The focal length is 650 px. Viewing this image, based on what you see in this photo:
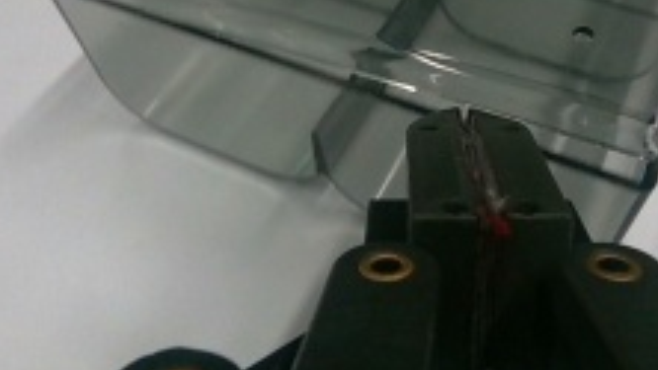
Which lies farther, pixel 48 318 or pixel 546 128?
pixel 48 318

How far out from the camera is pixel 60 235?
155 millimetres

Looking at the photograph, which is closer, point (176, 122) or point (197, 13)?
point (197, 13)

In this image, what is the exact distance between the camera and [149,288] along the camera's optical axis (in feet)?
0.476

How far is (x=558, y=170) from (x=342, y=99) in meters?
0.039

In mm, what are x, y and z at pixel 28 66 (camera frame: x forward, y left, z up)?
(186, 82, 33)

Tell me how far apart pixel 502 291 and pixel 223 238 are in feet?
0.282

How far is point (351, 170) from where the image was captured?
0.444ft

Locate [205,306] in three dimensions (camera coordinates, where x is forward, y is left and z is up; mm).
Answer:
(141, 25, -25)

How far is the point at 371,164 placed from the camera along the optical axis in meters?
0.131

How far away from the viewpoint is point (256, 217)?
0.497ft

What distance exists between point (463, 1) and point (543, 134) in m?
0.096

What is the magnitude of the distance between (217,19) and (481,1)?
9.0 centimetres

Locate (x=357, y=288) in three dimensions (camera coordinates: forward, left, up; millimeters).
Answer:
(70, -3, -11)

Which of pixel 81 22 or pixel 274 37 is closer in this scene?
pixel 274 37

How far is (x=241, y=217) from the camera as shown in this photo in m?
0.152

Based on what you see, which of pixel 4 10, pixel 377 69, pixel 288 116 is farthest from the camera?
pixel 4 10

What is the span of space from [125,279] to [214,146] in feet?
0.118

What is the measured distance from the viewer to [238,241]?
149 millimetres

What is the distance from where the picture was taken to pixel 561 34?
0.169 m

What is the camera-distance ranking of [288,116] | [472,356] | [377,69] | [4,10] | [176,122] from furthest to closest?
[4,10], [176,122], [288,116], [377,69], [472,356]

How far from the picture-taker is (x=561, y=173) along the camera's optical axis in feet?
0.314

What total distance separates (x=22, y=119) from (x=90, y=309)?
0.061 metres
